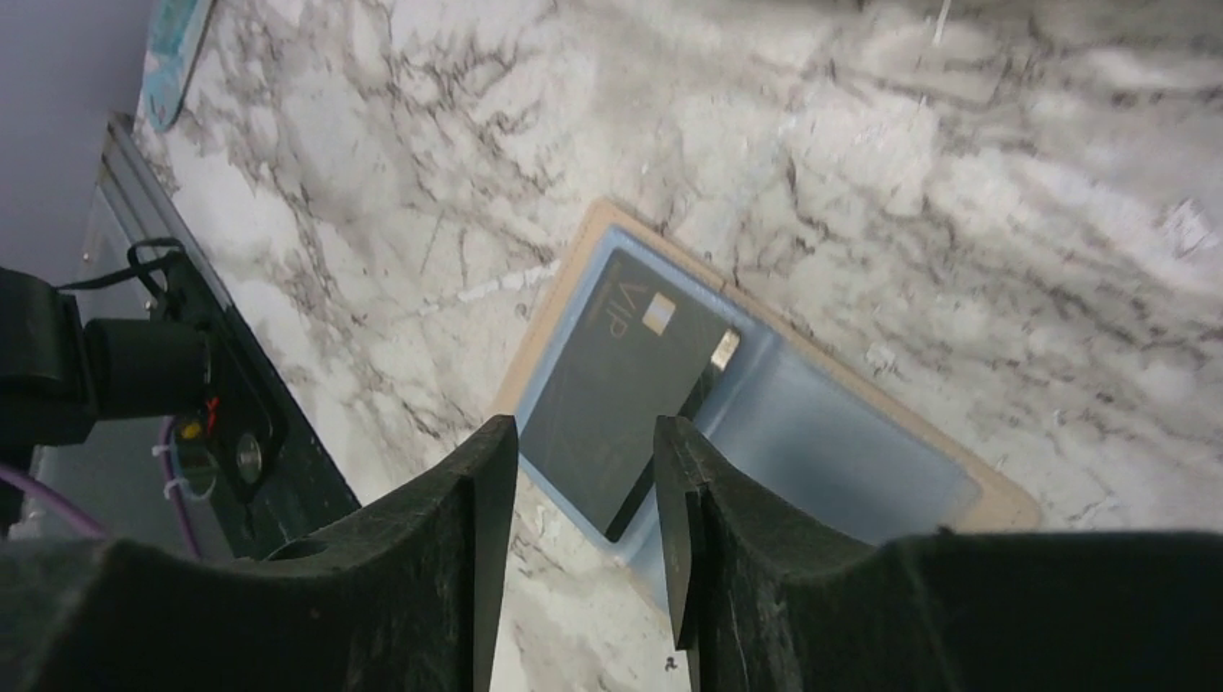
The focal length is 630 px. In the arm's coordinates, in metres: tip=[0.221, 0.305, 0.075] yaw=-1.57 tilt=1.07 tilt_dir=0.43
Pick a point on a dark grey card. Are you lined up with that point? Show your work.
Dark grey card: at (648, 352)
Where the gripper would land if it went straight down: (712, 413)
Error right in the picture ≈ -0.016 m
Error up in the picture ≈ 0.019 m
Picture right, in the arm's axes = (cos(yaw), sin(yaw)) = (cos(-1.57), sin(-1.57)) = (0.001, -1.000)
Picture up, in the arm's axes = (-sin(yaw), cos(yaw)) = (1.000, 0.001)
Move = error right · picture right + error up · picture up = -0.016 · (0.001, -1.000) + 0.019 · (1.000, 0.001) = (0.019, 0.016) m
Goal = tip + move = (0.221, 0.305) + (0.019, 0.016) = (0.240, 0.321) m
Length of the move = √(0.019² + 0.016²) = 0.025 m
Lined up (within 0.02 m)? 0.025 ≥ 0.02, so no
